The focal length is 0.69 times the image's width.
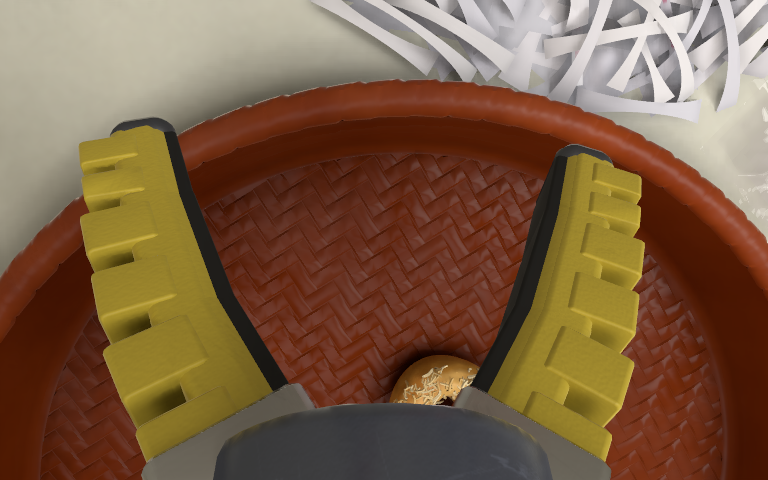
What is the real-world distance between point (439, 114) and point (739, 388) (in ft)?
0.71

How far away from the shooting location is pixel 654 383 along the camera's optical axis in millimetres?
278

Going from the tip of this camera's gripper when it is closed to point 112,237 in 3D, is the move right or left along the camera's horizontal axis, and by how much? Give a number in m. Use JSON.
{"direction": "left", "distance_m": 0.043}

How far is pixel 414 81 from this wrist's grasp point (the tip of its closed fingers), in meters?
0.09

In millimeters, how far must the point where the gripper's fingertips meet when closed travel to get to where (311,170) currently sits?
124

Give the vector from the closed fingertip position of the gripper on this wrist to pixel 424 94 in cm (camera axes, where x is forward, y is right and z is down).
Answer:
(7.3, 1.8, -4.2)

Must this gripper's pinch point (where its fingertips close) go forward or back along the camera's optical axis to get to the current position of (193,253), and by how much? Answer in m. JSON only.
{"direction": "back", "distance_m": 0.030}

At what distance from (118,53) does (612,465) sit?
31.2 cm

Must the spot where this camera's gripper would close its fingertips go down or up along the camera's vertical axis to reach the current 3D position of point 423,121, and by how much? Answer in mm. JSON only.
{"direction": "up", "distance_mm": 36}

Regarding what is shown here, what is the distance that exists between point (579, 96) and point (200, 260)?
0.682ft

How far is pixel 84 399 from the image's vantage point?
251 mm

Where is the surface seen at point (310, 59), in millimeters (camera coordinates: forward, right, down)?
(235, -32, -79)

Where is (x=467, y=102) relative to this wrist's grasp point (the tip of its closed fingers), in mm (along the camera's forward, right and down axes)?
(75, 34, -40)

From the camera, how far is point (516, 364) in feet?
0.27

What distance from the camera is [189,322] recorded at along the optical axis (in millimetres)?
81

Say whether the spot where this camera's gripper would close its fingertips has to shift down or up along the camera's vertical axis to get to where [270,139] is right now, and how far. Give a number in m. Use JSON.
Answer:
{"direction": "up", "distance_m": 0.027}

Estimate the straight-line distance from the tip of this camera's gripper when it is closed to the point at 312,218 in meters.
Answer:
0.13

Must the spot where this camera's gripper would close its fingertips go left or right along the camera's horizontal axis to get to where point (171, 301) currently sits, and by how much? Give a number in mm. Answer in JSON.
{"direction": "left", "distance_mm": 30}

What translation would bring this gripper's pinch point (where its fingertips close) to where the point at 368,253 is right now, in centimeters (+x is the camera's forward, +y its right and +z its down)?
(12.8, -0.4, 1.7)

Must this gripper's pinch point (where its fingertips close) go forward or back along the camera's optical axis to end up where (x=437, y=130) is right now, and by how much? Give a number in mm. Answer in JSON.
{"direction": "forward", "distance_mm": 99}
